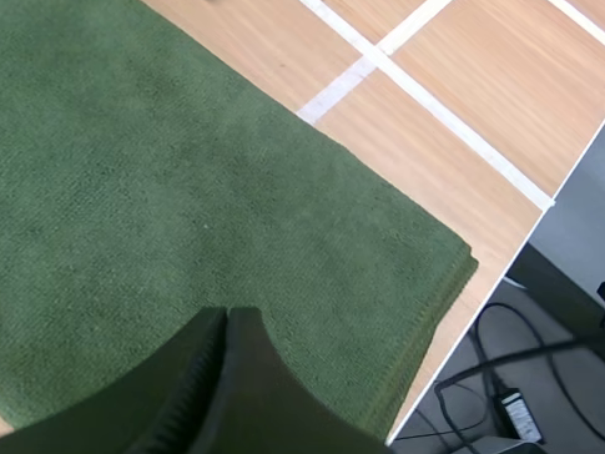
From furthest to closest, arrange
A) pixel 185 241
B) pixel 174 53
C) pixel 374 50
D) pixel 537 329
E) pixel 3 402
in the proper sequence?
pixel 537 329 → pixel 374 50 → pixel 174 53 → pixel 185 241 → pixel 3 402

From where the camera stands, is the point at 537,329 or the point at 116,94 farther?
the point at 537,329

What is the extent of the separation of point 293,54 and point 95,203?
0.150 metres

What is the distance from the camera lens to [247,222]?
0.253 metres

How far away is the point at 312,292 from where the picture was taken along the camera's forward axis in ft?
0.820

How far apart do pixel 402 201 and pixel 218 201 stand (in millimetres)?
102

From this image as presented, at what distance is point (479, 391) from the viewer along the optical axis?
1.044m

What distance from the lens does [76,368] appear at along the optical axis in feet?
0.686

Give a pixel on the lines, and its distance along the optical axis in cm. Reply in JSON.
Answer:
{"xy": [373, 59], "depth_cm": 31.1}

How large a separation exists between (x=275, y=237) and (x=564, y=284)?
1.043 metres

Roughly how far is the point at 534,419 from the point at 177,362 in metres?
1.132

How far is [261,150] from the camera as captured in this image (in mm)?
265

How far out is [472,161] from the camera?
11.93 inches

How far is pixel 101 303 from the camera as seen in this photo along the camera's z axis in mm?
222

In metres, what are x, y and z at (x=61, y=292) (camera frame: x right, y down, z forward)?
(-0.111, 0.030, 0.220)

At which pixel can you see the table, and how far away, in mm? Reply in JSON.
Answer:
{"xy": [473, 97], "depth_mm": 321}

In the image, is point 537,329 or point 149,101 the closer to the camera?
point 149,101

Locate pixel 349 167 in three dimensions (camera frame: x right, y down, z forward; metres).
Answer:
(0.026, -0.034, 0.273)

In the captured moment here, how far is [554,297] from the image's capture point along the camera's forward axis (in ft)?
3.706
